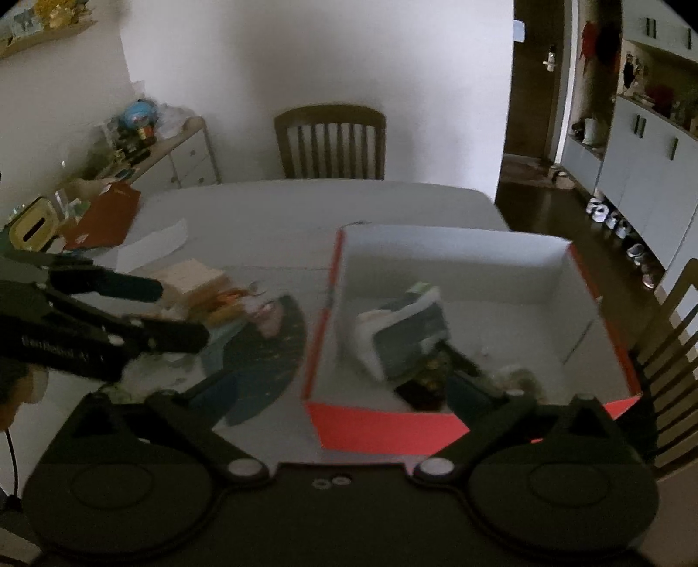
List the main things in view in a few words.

table, open box, wooden chairs, cabinets, shoes, door, black gripper

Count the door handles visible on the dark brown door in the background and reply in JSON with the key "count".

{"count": 1}

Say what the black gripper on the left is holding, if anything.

The black gripper on the left doesn't appear to be holding anything.

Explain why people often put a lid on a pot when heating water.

A lid traps heat and steam, so the water boils faster and uses less energy.

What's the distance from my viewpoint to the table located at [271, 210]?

0.607 m.

